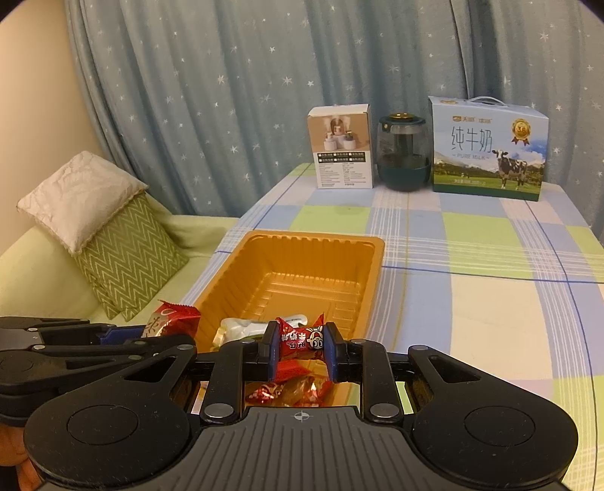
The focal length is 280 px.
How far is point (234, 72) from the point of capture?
2.474ft

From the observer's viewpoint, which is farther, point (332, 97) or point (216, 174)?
point (216, 174)

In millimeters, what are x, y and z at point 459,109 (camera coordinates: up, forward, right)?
(306, 444, 318)

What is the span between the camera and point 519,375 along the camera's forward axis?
0.237m

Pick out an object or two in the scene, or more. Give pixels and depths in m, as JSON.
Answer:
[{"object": "small red wrapped candy", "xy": [302, 338], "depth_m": 0.133}, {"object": "zigzag cushion", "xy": [125, 261], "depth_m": 0.916}]

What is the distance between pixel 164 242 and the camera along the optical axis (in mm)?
1058

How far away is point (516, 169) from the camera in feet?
1.509

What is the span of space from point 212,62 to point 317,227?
2.287ft

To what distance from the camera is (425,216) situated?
0.509m

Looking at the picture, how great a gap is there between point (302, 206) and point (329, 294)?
0.898 feet

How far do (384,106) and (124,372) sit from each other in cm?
88.3

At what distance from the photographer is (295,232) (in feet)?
1.399

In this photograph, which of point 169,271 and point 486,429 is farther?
point 169,271

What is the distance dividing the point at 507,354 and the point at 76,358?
39.8 cm

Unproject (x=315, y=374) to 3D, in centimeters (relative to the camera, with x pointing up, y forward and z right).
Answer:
(-12.6, 30.1, 1.6)

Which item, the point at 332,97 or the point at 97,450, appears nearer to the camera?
the point at 97,450

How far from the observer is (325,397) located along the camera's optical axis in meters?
0.273

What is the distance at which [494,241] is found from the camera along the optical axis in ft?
1.357
